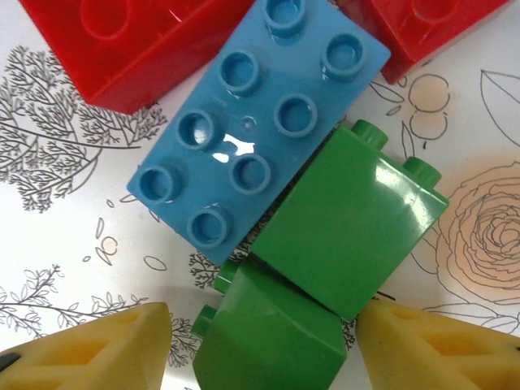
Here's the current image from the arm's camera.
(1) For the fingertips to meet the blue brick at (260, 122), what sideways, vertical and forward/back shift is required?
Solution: 2 millimeters left, 56 millimeters up, 3 millimeters forward
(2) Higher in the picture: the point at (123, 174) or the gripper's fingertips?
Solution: the point at (123, 174)
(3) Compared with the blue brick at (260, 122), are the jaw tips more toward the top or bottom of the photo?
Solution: bottom
